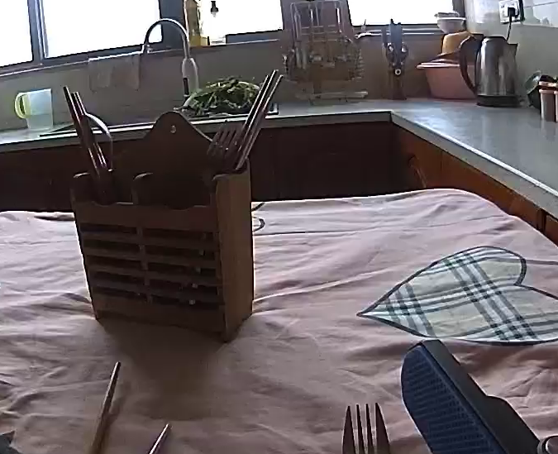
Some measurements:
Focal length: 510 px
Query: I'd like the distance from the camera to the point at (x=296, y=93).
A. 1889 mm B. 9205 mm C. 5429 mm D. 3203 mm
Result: A
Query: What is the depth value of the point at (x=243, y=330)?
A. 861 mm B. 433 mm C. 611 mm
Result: B
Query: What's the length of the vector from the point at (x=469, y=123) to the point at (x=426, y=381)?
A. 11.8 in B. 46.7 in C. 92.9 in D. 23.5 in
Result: B
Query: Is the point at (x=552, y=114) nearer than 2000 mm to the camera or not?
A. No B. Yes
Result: B
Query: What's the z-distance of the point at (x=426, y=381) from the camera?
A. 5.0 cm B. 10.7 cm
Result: B
